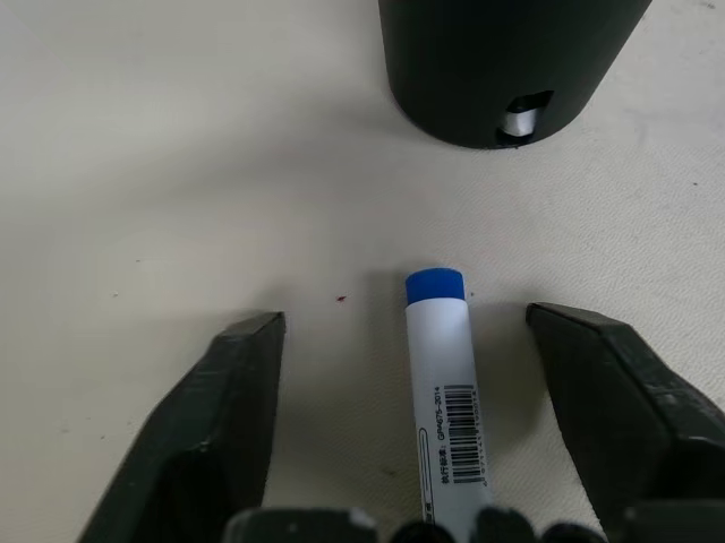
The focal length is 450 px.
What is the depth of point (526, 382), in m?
0.100
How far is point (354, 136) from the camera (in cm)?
12.7
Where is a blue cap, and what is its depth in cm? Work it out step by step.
Pixel: (428, 283)
Edges: (405, 287), (462, 282)
Span in the image = √((462 - 405)² + (287 - 282)²) = 57 px
Actual span ≈ 1.2 cm
Distance = focal length × actual span / span in the image = 450 × 1.2 / 57 = 9.5 cm
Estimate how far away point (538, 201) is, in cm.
11.7
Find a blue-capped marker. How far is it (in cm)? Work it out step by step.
Pixel: (451, 451)
Edges: (415, 409), (478, 402)
Span in the image = √((478 - 415)² + (409 - 402)²) = 63 px
Actual span ≈ 1.2 cm
Distance = focal length × actual span / span in the image = 450 × 1.2 / 63 = 8.6 cm
